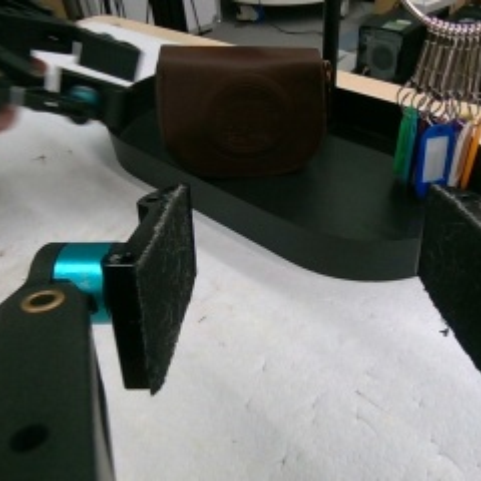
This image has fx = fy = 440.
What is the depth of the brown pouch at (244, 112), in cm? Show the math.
Actual size ≈ 10.5 cm
Endpoints: (159, 112), (325, 112)
Size in pixels = 325 - 159 = 166 px
Depth = focal length * actual size / size in pixels = 440 * 10.5 / 166 = 27.8 cm
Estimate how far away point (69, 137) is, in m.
0.37
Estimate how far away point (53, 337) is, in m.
0.06
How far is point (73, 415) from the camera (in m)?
0.05
